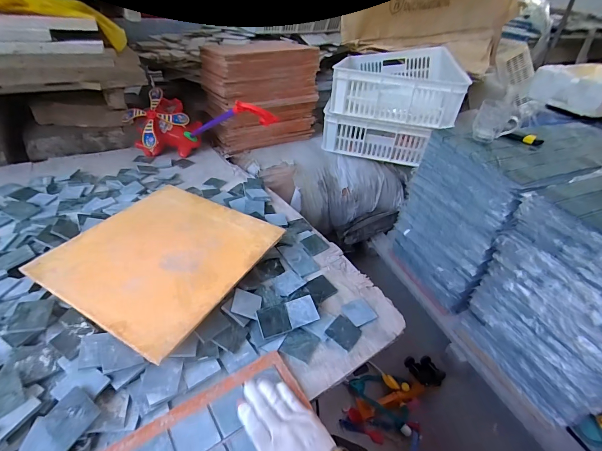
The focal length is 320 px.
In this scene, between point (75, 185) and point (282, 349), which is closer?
point (282, 349)

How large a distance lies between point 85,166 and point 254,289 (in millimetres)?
706

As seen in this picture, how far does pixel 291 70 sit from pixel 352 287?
746 mm

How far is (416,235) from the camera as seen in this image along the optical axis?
110.4cm

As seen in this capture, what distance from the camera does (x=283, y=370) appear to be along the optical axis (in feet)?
1.56

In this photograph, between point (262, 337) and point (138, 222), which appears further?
point (138, 222)

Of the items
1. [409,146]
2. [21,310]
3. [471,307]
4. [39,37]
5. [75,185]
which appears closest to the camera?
[21,310]

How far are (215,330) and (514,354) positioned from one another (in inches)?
34.25

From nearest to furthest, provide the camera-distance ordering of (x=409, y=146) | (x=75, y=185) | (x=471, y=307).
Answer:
(x=75, y=185), (x=471, y=307), (x=409, y=146)

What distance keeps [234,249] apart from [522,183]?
67.3 centimetres

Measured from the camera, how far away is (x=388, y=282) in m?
1.26

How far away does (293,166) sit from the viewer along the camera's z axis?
3.527 feet

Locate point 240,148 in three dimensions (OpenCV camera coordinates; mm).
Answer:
(-214, -271, 1123)

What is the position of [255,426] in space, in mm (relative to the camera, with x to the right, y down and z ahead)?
(-57, 255, 403)

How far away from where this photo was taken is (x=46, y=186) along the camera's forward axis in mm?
840

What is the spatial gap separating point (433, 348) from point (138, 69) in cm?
127.1

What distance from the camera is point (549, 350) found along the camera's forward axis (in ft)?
2.69

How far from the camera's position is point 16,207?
744 millimetres

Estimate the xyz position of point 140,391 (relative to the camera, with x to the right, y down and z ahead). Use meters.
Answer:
(-0.218, 0.226, 0.433)

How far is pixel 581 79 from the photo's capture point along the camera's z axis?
123.5cm

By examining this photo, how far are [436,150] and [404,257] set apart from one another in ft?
1.50

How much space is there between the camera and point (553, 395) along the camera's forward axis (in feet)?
2.77
